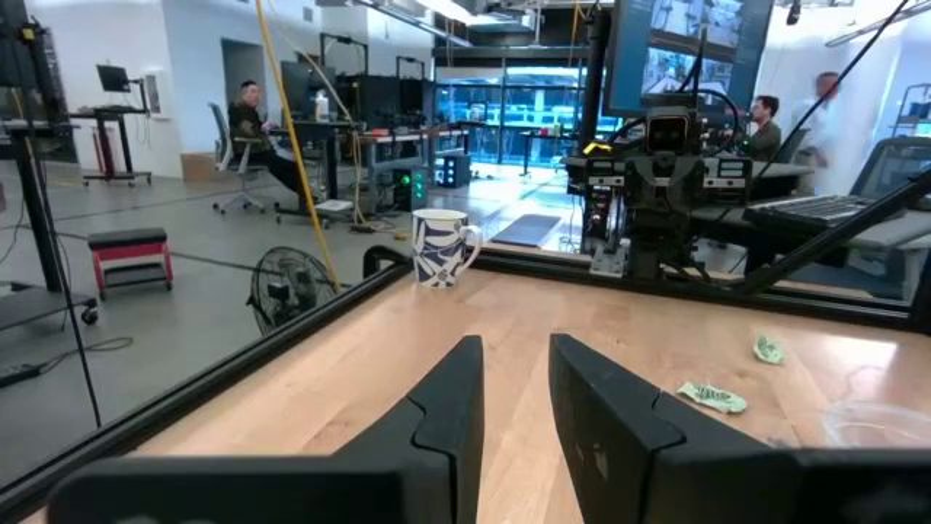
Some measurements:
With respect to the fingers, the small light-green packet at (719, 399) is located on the right.
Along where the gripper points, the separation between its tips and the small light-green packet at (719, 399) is 11 in.
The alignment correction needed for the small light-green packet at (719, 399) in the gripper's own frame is 9 in to the right and 8 in down.
